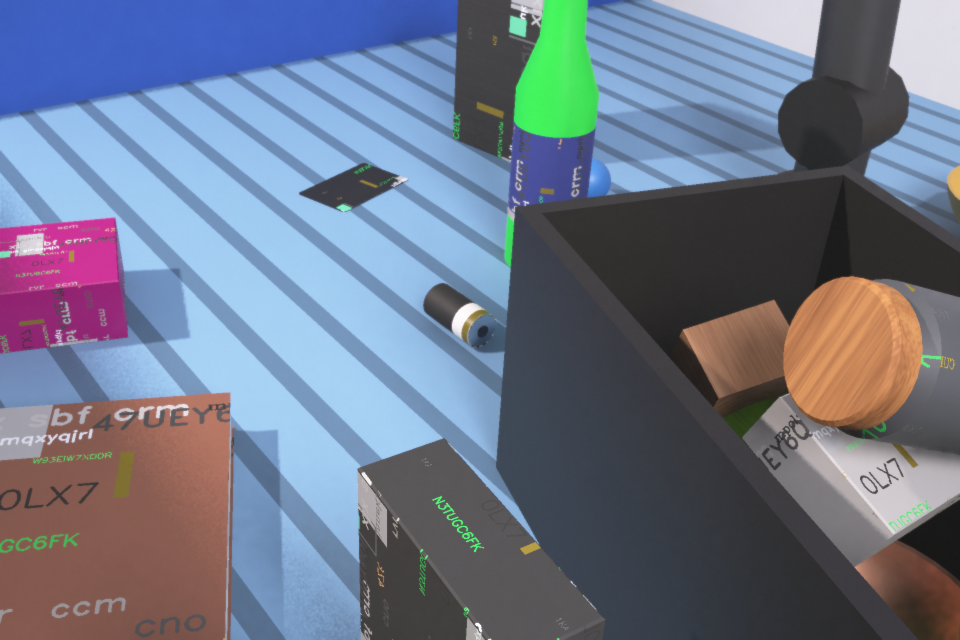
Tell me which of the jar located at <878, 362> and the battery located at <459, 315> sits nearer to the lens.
the jar
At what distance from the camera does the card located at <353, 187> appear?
0.910m
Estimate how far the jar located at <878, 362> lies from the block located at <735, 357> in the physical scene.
0.102m
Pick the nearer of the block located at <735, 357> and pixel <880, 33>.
the block located at <735, 357>
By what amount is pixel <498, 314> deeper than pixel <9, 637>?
0.292m
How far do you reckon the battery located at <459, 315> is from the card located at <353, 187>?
0.254m
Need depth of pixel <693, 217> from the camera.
0.546m
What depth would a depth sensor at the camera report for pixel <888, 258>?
0.544m
